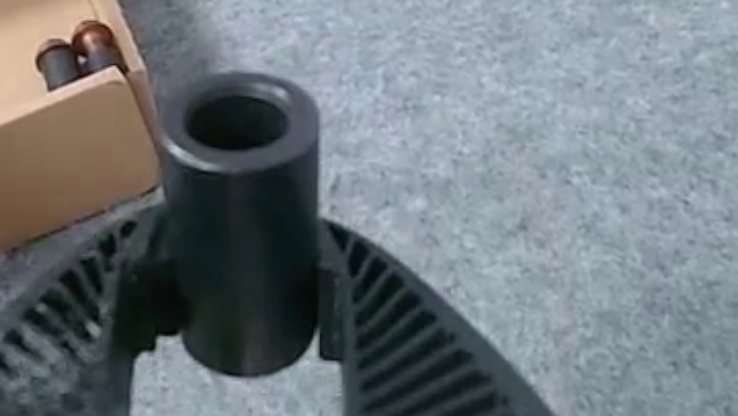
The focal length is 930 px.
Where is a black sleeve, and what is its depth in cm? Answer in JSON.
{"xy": [236, 189], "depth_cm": 10.9}
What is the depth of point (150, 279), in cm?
11.9
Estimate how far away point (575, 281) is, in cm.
31.5
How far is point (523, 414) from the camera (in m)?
0.090
